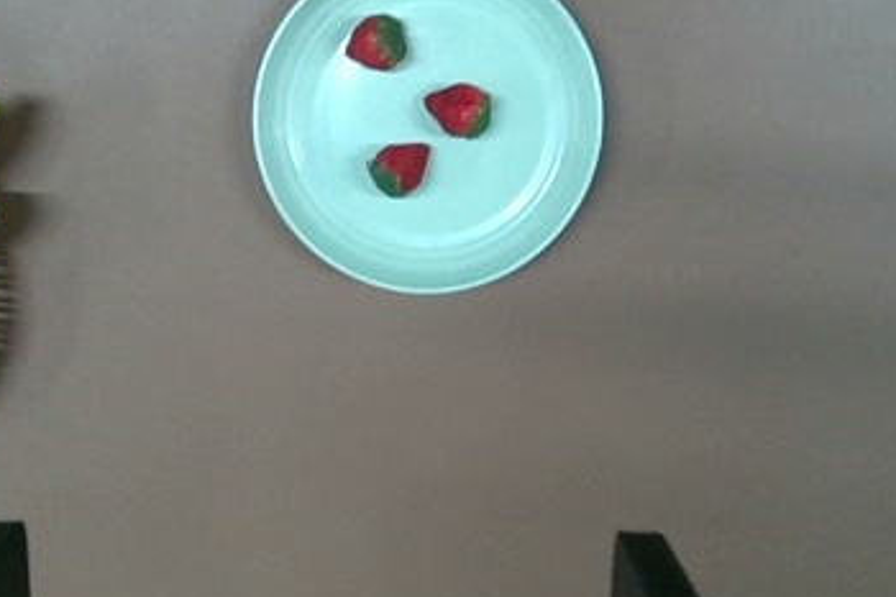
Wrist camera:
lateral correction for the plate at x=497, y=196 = right
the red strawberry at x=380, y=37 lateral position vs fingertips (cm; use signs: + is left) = -0.7
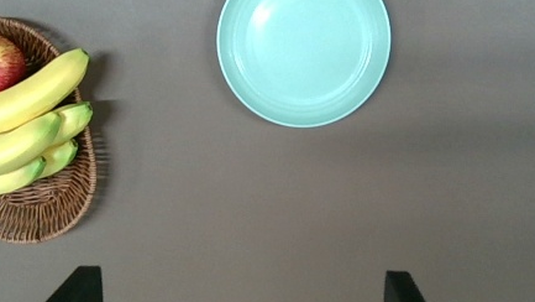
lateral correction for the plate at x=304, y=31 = right
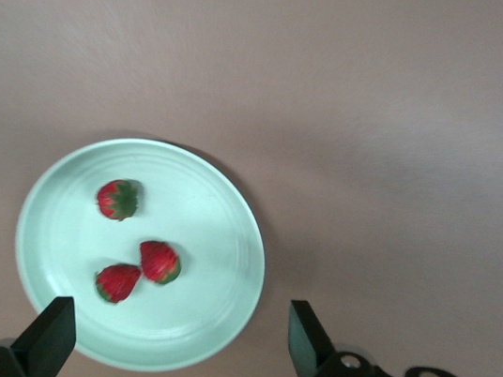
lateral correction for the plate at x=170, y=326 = left
